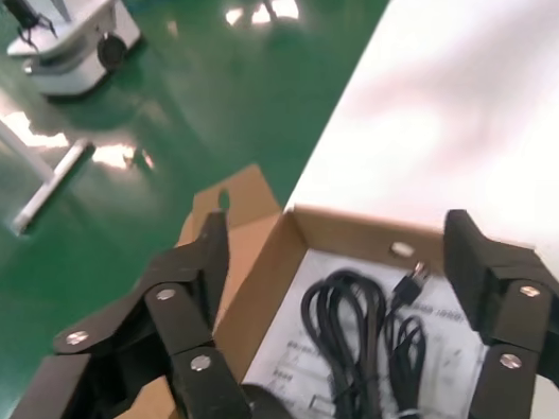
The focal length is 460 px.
pixel x=335, y=139 to the box at x=354, y=231 straight line (cm): 15.0
depth to the box at x=354, y=231 (cm): 34.7
camera range to pixel x=534, y=73 (cm): 42.9
pixel x=13, y=371 ↔ pixel x=343, y=181 distance (cm): 138.5
